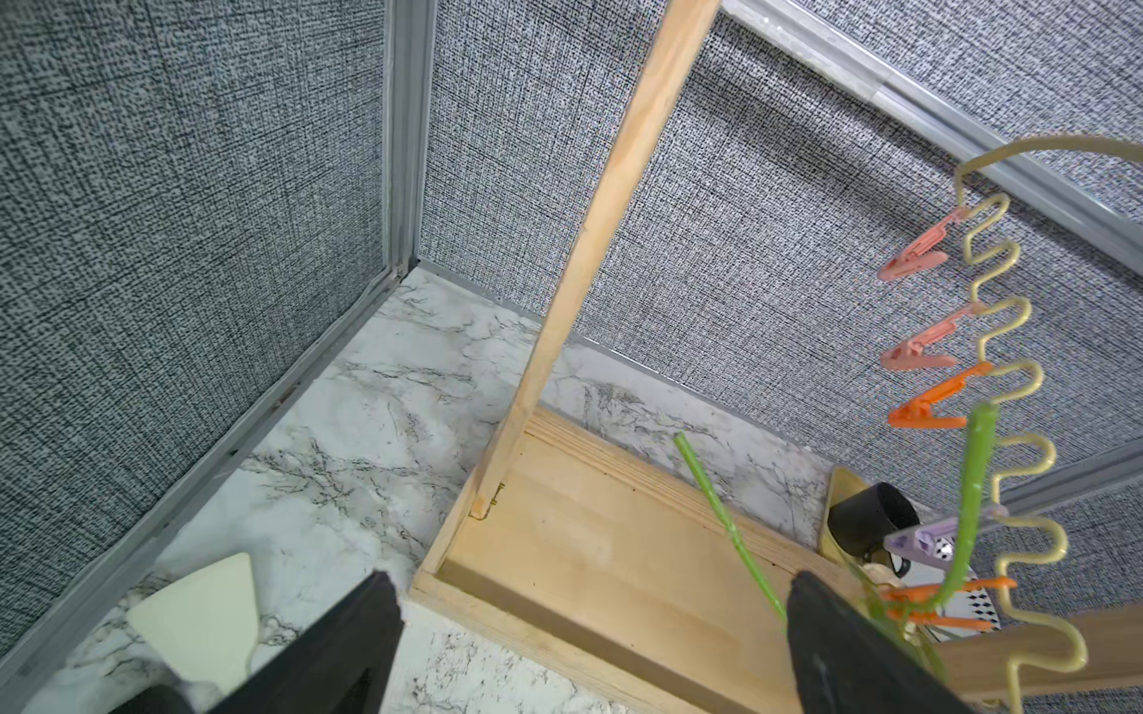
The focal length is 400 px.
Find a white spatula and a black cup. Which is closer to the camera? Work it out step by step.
White spatula: pixel (196, 620), depth ≈ 31.2 cm
Black cup: pixel (875, 511), depth ≈ 58.8 cm
Depths: 31.2 < 58.8
Closer to the camera: white spatula
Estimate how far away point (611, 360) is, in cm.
68.6
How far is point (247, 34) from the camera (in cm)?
32.4
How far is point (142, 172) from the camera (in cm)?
29.2
